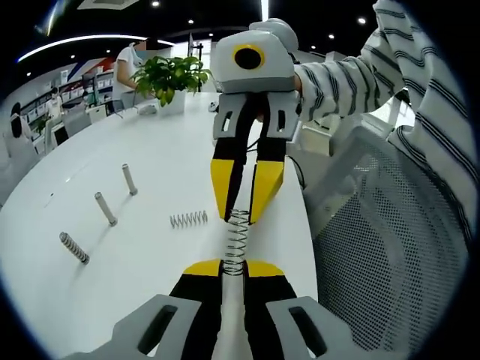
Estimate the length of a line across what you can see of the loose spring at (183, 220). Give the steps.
Physical size ≈ 5.4 cm
Endpoints: (170, 222), (207, 217)
Size in pixels = √((207 - 170)² + (222 - 217)²) = 37 px
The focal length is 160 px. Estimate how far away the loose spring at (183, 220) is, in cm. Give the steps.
Distance = focal length × physical size / size in pixels = 160 × 5.4 / 37 = 23.4 cm
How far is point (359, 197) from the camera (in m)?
0.184
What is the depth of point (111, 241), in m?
0.164
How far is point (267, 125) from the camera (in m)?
0.130
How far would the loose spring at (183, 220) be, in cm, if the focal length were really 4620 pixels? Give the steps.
Distance = focal length × physical size / size in pixels = 4620 × 5.4 / 37 = 674.3 cm
